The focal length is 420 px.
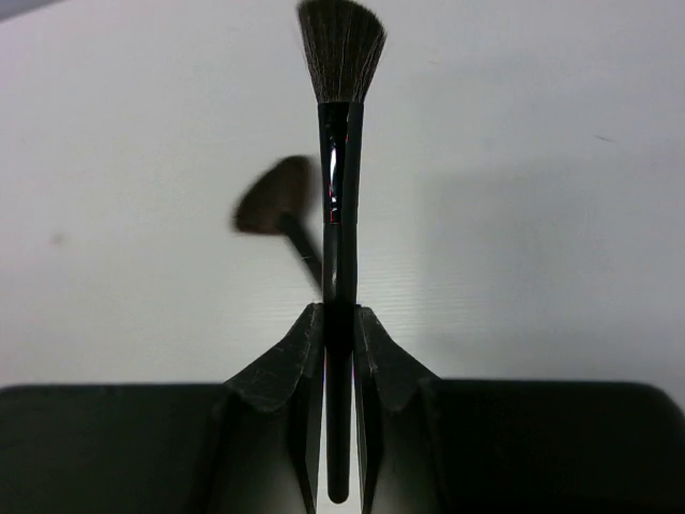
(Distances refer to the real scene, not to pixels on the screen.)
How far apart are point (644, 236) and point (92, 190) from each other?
0.404 metres

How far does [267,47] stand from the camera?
32.7cm

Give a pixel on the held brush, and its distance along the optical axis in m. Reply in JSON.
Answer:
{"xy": [280, 214], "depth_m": 0.300}

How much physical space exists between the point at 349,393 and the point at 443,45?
244mm

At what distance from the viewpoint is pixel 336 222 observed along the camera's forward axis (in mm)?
139

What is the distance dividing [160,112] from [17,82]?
0.603ft

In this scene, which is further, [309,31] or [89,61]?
[89,61]

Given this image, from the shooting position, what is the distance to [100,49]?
0.382 m

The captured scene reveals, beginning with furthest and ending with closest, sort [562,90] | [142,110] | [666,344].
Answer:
[142,110], [562,90], [666,344]

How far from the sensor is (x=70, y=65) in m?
0.391

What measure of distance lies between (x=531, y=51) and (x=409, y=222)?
0.436 feet

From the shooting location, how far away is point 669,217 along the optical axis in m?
0.230

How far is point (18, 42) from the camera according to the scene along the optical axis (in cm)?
41.8

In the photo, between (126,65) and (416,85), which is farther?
(126,65)

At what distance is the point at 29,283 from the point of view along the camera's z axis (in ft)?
1.195

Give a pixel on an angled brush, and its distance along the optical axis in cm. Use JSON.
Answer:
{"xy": [340, 64], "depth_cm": 13.6}

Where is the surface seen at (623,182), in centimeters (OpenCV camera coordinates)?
(16.3, -4.2, 23.9)

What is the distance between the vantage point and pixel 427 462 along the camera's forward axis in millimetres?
33

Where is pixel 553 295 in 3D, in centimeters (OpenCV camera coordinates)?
(12.4, 2.3, 24.1)
